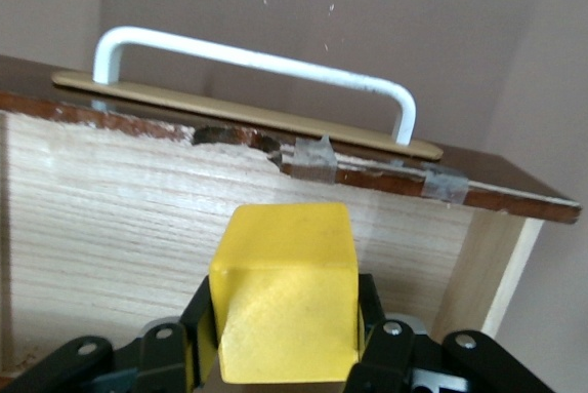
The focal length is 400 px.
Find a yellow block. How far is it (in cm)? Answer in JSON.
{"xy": [285, 290], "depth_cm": 13.7}
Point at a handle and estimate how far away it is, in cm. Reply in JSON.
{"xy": [257, 64], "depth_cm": 19.5}
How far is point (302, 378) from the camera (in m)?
0.145
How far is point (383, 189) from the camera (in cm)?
18.0
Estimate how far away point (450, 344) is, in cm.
10.6
